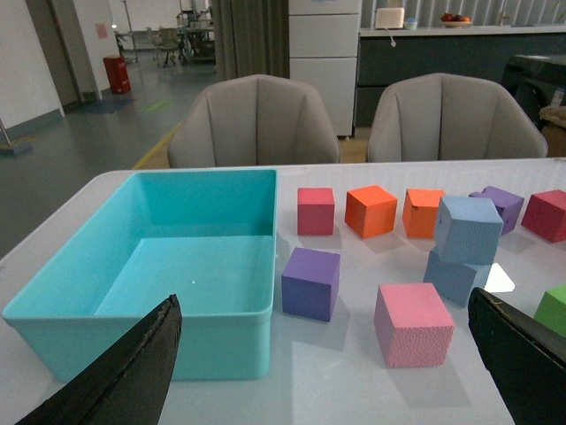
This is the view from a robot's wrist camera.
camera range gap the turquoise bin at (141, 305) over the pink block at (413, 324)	11.6 cm.
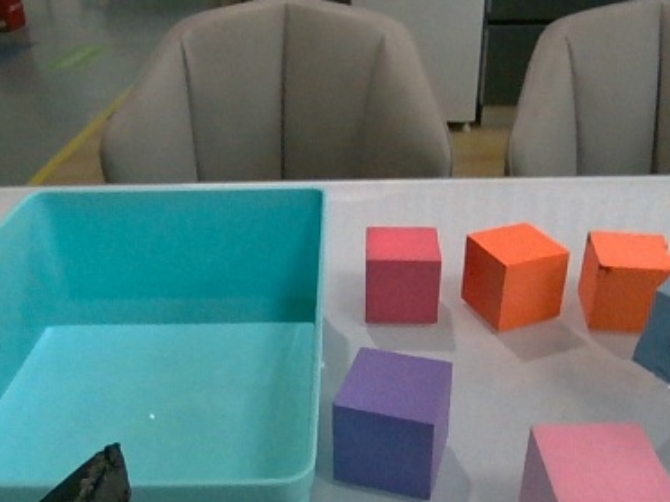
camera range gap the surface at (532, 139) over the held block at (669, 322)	55.5 cm.
